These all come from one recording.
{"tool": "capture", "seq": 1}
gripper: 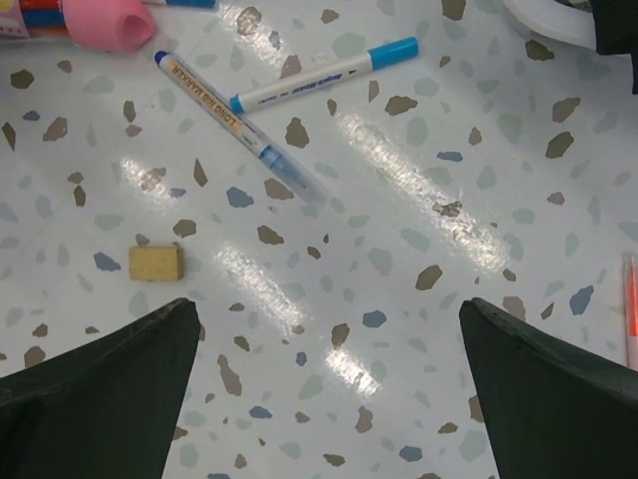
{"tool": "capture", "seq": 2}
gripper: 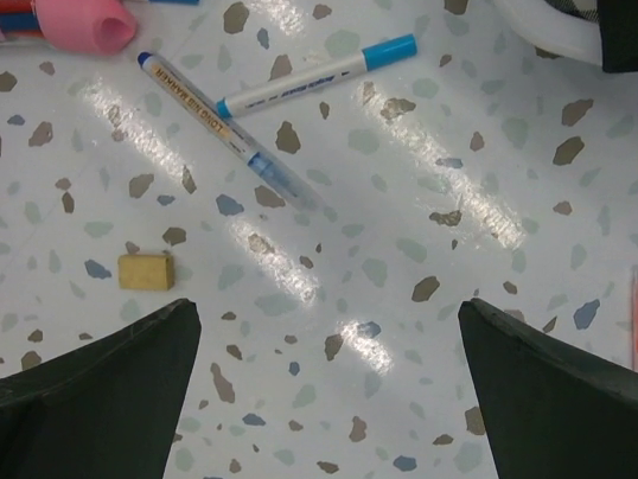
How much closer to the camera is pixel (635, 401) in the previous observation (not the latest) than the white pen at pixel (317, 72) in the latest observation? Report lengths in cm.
21 cm

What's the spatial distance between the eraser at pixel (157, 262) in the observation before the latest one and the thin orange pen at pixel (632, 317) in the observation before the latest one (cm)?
31 cm

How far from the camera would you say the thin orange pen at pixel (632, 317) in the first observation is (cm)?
30 cm

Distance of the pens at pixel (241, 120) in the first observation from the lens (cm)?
30 cm

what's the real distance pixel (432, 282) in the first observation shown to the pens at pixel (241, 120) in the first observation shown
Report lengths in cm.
16 cm

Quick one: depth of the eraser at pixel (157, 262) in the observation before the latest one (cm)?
31 cm

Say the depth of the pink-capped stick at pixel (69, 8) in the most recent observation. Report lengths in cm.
25 cm

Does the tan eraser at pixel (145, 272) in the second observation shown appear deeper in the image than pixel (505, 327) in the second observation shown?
yep

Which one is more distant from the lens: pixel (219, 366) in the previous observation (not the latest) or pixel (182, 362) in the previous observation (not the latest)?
pixel (219, 366) in the previous observation (not the latest)

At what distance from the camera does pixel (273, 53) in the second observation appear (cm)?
29 cm

